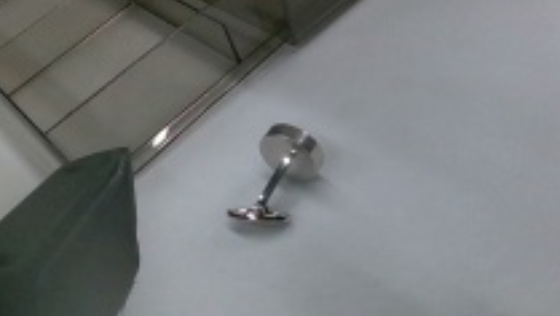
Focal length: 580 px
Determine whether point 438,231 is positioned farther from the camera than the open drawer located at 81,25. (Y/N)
N
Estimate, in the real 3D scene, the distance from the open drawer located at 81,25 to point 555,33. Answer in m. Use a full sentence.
The 3D distance between the open drawer located at 81,25 and point 555,33 comes to 0.185 m.
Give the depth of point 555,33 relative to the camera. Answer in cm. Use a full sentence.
Point 555,33 is at a depth of 17.9 cm.
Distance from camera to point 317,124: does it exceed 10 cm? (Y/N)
Y
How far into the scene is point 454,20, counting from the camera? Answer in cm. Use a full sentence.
The camera sees point 454,20 at a depth of 19.4 cm.
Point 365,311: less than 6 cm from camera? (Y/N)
N
